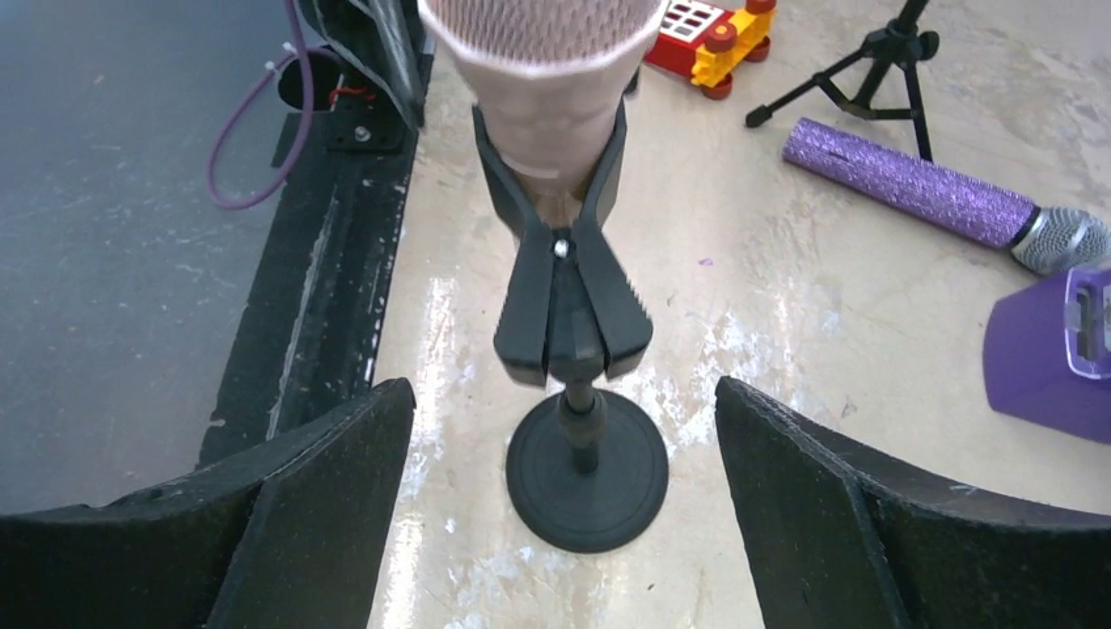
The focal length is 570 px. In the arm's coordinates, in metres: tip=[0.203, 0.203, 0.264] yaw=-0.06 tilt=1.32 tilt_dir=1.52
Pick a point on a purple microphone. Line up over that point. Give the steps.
Purple microphone: at (1055, 239)
Going straight down, the gripper lands at: (577, 550)
Offset right in the image ≈ 0.346 m
Offset up in the image ≈ 0.199 m
Image right, in the arm's axes = (cos(yaw), sin(yaw)) = (cos(-0.06), sin(-0.06)) = (0.998, -0.060)
Image up, in the arm's axes = (-sin(yaw), cos(yaw)) = (0.060, 0.998)
Move = offset right × image right + offset up × image up = 0.346 × (0.998, -0.060) + 0.199 × (0.060, 0.998) = (0.357, 0.178) m
New position = tip + move = (0.203, 0.203) + (0.357, 0.178) = (0.560, 0.381) m
Length of the move = √(0.357² + 0.178²) = 0.399 m
Lined up before moving (within 0.02 m)? 0.399 ≥ 0.02, so no
